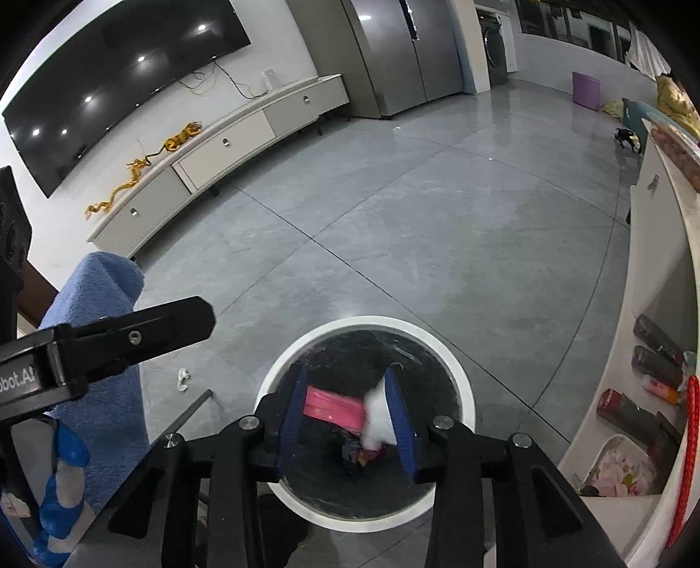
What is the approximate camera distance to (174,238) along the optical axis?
129.6 centimetres

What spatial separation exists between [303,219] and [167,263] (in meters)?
0.79

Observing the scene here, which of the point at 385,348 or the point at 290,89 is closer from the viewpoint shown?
the point at 385,348

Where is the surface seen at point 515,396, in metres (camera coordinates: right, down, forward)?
(0.344, 0.186, 0.443)

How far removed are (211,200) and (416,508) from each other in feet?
5.65

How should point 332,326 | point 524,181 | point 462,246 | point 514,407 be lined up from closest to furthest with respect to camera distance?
point 332,326, point 514,407, point 462,246, point 524,181

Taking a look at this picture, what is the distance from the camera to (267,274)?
843 mm

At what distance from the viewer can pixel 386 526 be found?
7.41 inches

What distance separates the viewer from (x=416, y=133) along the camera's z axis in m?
1.19

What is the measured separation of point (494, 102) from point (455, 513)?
89.08 inches

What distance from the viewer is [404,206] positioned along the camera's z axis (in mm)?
846

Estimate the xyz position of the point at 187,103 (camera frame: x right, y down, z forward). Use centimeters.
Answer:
(-96.7, -123.1, 108.2)

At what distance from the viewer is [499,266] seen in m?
0.62

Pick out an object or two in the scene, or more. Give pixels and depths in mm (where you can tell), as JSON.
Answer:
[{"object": "TV cabinet", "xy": [228, 144], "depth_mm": 1212}, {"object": "small white scrap", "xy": [183, 378], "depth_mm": 707}, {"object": "tissue", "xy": [376, 417]}]

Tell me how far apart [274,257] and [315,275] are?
0.20 metres

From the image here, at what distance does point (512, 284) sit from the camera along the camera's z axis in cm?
57.8

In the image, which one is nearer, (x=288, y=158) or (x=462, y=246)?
(x=462, y=246)

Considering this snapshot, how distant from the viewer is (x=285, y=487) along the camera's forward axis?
0.23 meters
